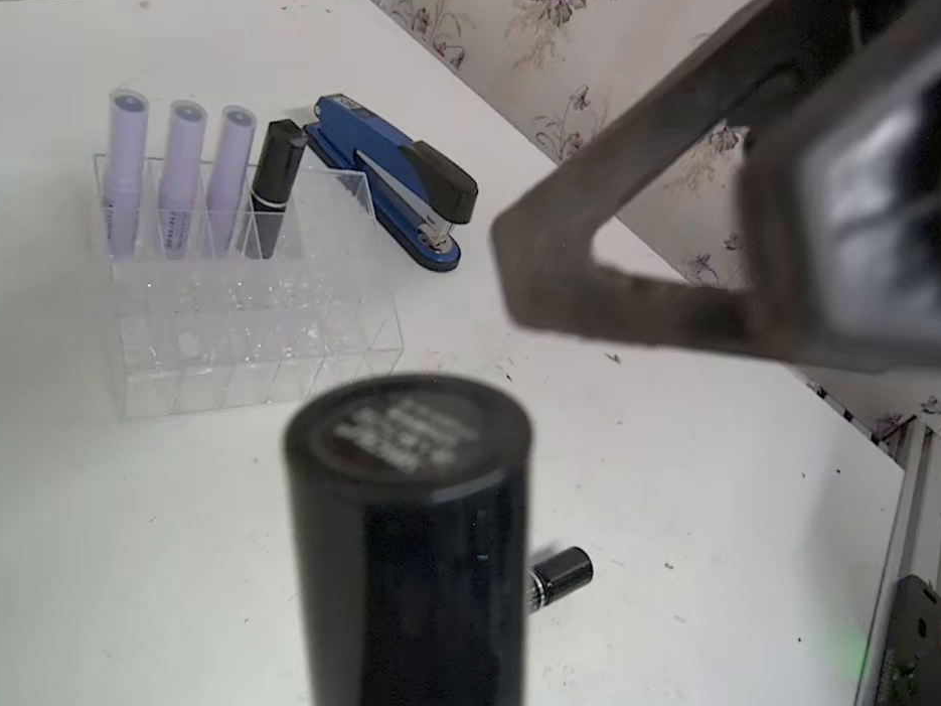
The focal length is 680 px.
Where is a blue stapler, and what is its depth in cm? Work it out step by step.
Location: (421, 188)
Edge pixels: (322, 98), (451, 227)
Size in pixels = √((451 - 322)² + (227 - 98)²) = 182 px
Actual size ≈ 13.9 cm
Depth = focal length × actual size / size in pixels = 680 × 13.9 / 182 = 51.9 cm
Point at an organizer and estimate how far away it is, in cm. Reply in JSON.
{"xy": [232, 327], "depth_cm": 38.7}
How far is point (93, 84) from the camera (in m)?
0.47
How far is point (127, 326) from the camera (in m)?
0.36
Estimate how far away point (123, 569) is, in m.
0.29
